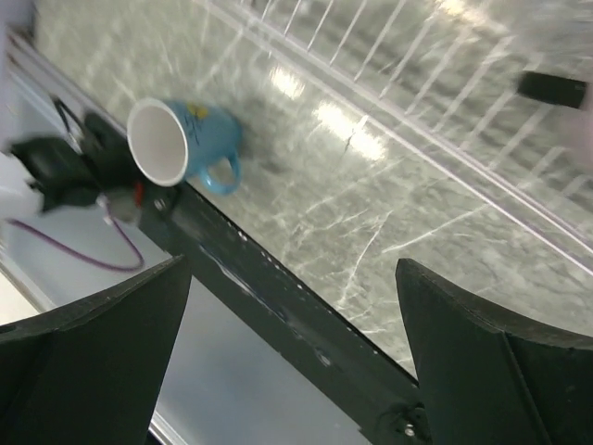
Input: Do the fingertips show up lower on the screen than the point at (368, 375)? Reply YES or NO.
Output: NO.
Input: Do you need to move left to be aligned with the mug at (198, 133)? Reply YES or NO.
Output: YES
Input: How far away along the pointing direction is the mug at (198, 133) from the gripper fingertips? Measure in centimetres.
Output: 20.9 cm ahead.
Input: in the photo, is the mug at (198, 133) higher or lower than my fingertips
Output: In the photo, the mug at (198, 133) appears higher than the fingertips.
